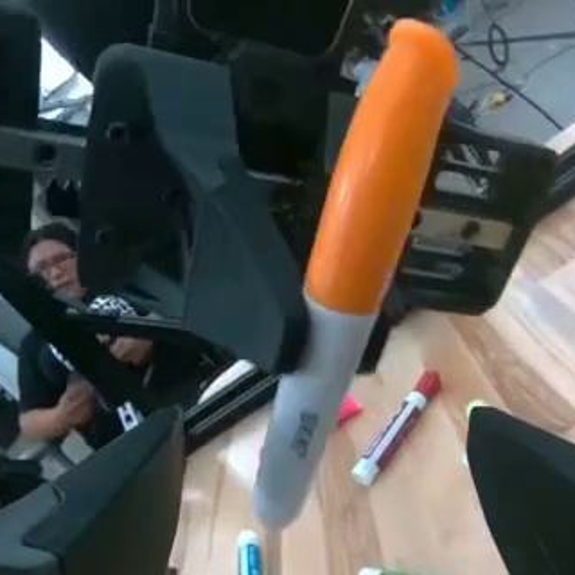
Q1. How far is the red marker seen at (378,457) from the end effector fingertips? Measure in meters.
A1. roughly 0.393m

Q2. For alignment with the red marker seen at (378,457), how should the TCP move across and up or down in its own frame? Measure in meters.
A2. The sideways and vertical offset from the gripper's axis to the red marker seen at (378,457) is 0.079m to the right and 0.215m down.

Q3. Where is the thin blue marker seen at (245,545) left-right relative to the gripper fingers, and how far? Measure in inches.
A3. Roughly 1.3in to the left for the thin blue marker seen at (245,545).

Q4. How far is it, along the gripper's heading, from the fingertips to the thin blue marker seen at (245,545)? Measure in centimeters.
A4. 31.0cm or so.

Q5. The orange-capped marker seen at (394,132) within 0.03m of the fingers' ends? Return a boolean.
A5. false

